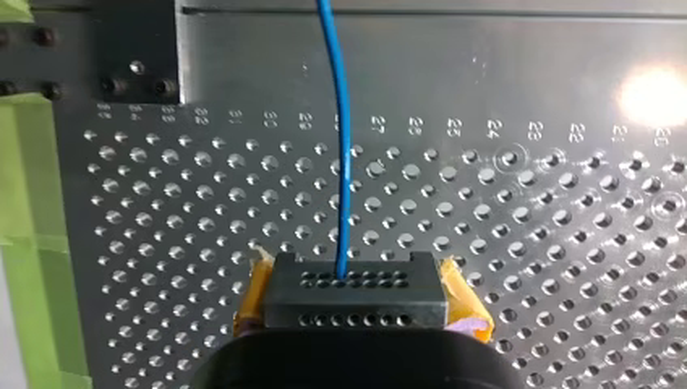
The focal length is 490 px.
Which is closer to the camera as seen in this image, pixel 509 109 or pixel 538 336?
pixel 509 109

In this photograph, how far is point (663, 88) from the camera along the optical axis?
0.766ft

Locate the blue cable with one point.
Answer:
(344, 162)

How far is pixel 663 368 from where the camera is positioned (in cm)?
27.3

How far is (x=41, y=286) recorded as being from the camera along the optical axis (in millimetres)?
326

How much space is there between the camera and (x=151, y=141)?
28.5 centimetres

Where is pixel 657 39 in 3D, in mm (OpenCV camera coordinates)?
(146, -79, 228)

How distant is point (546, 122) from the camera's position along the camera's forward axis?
24.7 centimetres

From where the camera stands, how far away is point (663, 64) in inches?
9.08

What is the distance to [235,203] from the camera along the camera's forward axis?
287 millimetres

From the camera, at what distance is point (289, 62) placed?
10.20 inches

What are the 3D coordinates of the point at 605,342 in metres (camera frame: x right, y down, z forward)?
(0.145, 0.075, 0.274)

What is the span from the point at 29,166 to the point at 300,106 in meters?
0.177

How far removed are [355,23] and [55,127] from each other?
18.8cm

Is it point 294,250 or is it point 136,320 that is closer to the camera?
point 294,250

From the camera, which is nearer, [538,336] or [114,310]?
[538,336]

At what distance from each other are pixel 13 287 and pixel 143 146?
5.74 inches

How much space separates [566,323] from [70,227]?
0.998 ft
